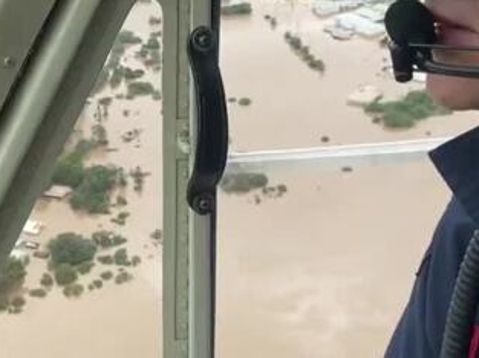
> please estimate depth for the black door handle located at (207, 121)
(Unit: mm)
~1489mm
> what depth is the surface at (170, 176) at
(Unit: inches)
~60.8in
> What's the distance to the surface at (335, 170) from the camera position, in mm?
~1588mm
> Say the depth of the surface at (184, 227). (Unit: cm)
~154.4cm
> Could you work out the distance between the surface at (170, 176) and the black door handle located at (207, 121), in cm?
~9.5cm
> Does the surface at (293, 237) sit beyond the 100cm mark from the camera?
Yes
